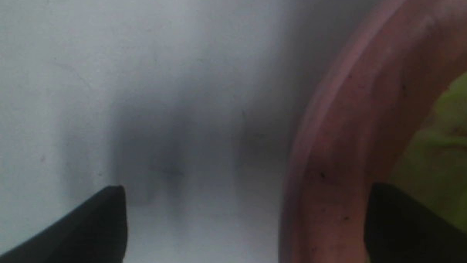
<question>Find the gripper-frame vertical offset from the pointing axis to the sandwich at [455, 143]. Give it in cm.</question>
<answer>2.1 cm up</answer>
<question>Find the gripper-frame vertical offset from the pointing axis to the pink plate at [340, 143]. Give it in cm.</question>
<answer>1.7 cm up</answer>
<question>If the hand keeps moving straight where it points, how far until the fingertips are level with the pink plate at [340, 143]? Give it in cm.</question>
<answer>about 1.3 cm</answer>
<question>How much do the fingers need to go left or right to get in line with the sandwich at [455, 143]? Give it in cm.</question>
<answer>6.4 cm right</answer>
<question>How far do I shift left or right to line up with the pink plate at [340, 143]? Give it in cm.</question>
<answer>3.1 cm right</answer>
